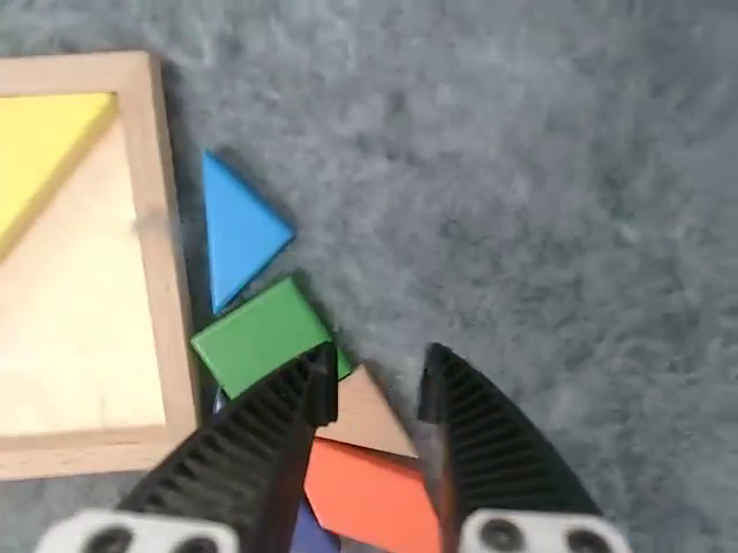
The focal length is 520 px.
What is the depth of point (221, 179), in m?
0.15
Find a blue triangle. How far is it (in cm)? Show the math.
Pixel: (240, 230)
Opposite edges: (206, 233), (291, 227)
Size in pixels = √((291 - 206)² + (233 - 227)²) = 85 px
True size ≈ 2.4 cm
Distance from the camera = focal length · true size / size in pixels = 520 · 2.4 / 85 = 14.7 cm
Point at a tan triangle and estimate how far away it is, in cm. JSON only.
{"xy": [367, 408], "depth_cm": 15.8}
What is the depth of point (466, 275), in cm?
16.1
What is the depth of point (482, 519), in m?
0.07
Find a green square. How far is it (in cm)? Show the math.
Pixel: (260, 334)
Opposite edges: (210, 370), (310, 307)
Size in pixels = √((310 - 210)² + (370 - 307)²) = 118 px
True size ≈ 3.5 cm
Distance from the camera = focal length · true size / size in pixels = 520 · 3.5 / 118 = 15.4 cm
